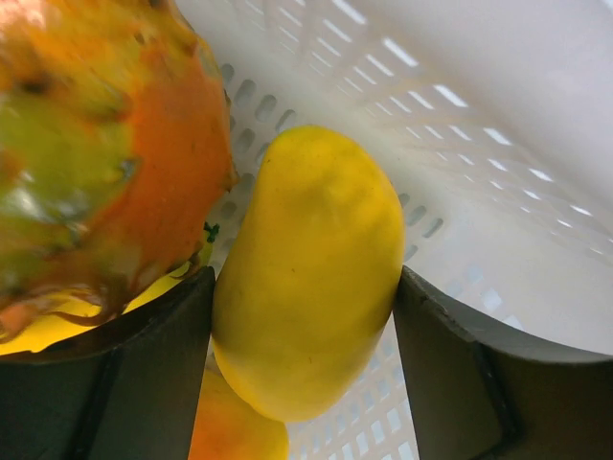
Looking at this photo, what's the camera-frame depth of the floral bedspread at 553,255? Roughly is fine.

no floral bedspread in this image

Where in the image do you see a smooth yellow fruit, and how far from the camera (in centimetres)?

306,278, 11cm

